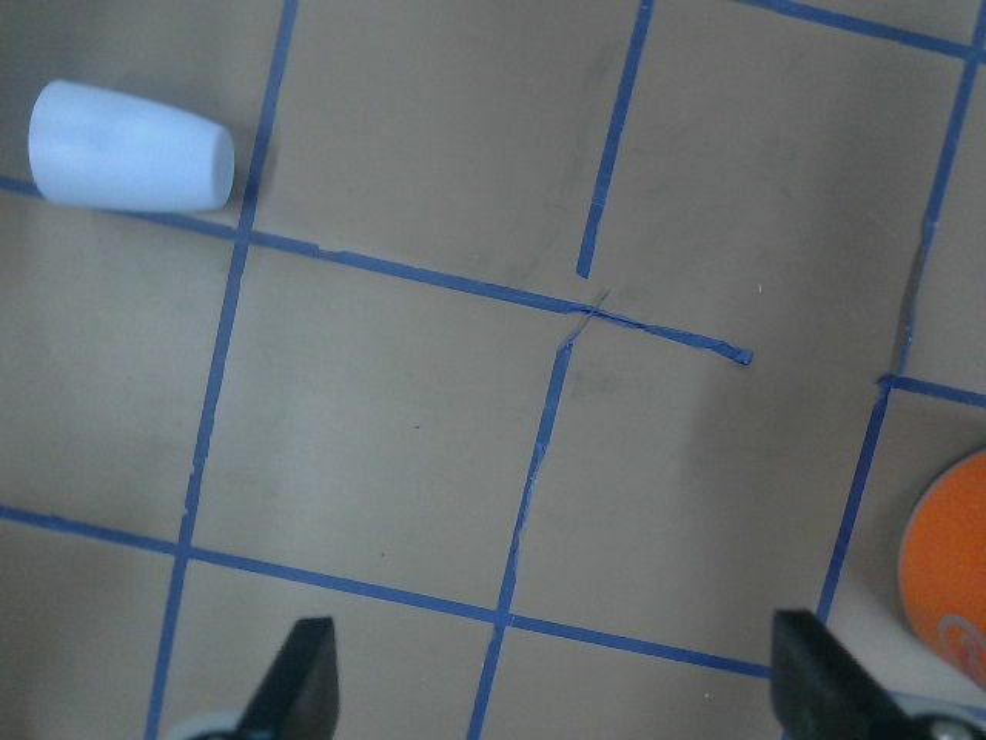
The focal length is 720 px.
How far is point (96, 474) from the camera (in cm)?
53.1
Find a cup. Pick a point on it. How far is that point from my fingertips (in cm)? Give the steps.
Where the fingertips would meet: pixel (549, 630), depth: about 16.0 cm
Cup: pixel (111, 150), depth: about 44.0 cm
Forward = object depth - fingertip depth = 44.0 - 16.0 = 28.0 cm
Right of the fingertips: about -24.8 cm
Down from the fingertips: about -19.5 cm
Total distance = sqrt(forward^2 + right^2 + down^2) = sqrt(28.0^2 + (-24.8)^2 + (-19.5)^2) = 42.2 cm
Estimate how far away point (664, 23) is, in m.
0.50
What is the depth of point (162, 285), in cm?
51.8
